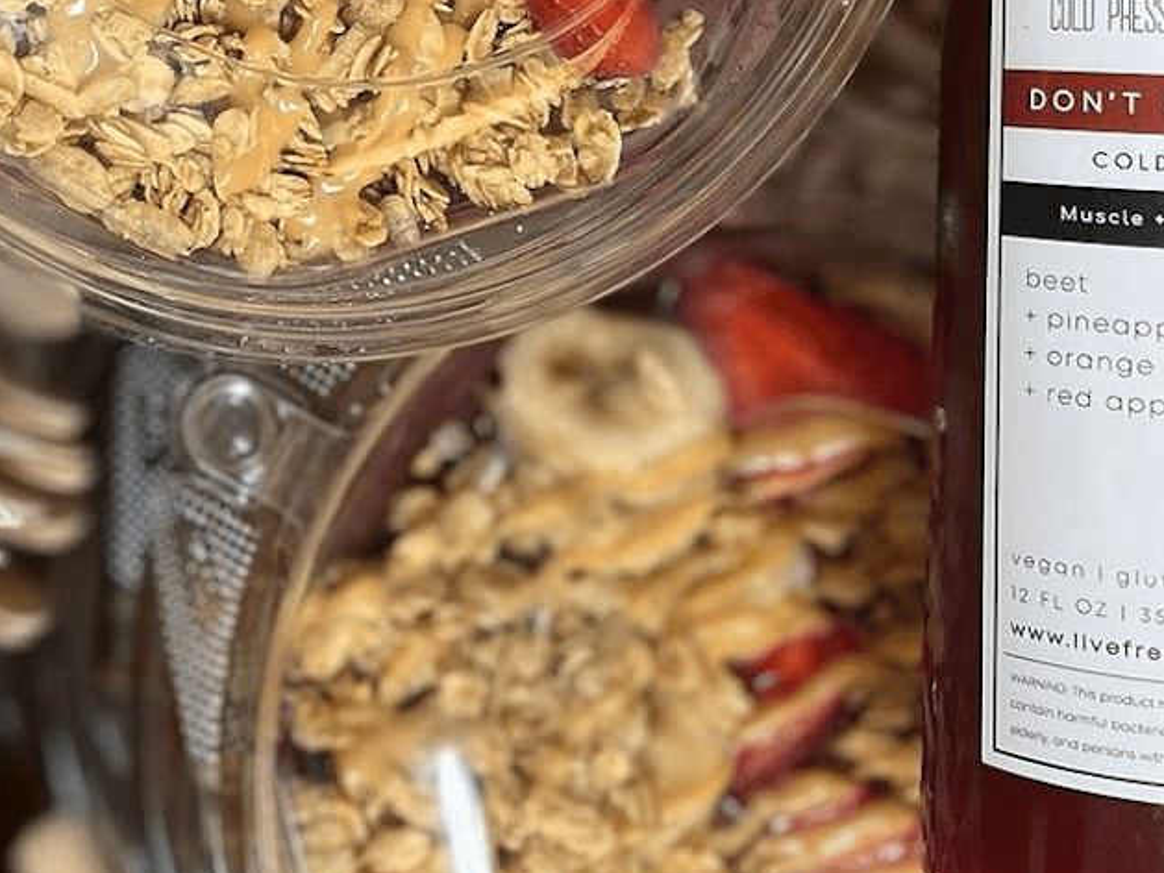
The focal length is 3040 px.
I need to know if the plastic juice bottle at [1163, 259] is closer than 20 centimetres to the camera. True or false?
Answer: False.
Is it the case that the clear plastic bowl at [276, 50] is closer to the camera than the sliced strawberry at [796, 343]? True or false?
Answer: True.
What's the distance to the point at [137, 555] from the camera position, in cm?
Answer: Its depth is about 44.6 centimetres.
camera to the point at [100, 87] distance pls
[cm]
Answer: 36.5 centimetres from the camera.
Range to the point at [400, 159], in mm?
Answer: It's 370 millimetres away.
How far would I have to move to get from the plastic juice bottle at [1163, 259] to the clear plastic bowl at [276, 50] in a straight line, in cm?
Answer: That's roughly 10.5 centimetres.
